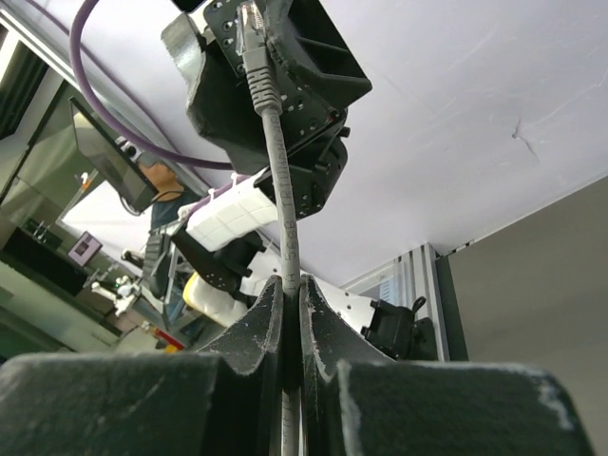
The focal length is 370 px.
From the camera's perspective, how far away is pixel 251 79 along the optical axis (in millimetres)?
137

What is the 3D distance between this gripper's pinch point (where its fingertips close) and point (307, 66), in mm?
88

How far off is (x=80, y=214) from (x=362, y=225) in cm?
309.6

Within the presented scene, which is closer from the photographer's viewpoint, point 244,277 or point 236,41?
point 236,41

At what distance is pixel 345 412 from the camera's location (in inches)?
1.27

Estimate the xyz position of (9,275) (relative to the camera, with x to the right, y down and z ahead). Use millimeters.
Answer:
(-3560, 540, 4441)

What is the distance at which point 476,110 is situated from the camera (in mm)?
650

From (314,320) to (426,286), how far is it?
68.6 centimetres

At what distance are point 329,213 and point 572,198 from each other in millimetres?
452

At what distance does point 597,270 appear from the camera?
0.508 m

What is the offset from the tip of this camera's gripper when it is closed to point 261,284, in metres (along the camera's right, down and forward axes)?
(-0.056, 0.055, 0.380)

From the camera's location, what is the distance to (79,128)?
70.7 centimetres

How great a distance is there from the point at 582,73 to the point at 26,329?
19.893ft

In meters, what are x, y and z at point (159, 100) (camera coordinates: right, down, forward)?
(-0.287, -0.260, 0.733)

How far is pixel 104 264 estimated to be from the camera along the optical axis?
3.337 m

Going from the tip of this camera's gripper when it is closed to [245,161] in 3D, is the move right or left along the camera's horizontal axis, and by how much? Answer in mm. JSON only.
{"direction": "left", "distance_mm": 28}

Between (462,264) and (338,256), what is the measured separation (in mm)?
293

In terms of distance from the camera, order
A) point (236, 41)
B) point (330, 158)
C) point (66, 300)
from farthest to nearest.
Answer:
point (66, 300), point (330, 158), point (236, 41)

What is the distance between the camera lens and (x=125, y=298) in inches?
121.29

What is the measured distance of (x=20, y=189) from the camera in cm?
356.8

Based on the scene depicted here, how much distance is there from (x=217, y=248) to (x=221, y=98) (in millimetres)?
344

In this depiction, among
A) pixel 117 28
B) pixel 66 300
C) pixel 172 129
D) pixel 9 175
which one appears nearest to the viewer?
pixel 117 28

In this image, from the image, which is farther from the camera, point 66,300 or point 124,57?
point 66,300

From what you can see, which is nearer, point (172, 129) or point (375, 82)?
point (375, 82)

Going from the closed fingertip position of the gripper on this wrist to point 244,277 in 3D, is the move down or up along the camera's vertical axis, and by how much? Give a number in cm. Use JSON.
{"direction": "down", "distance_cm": 4.7}

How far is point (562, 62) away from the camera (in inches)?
22.95

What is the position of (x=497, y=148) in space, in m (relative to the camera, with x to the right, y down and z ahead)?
(0.357, -0.153, 0.683)
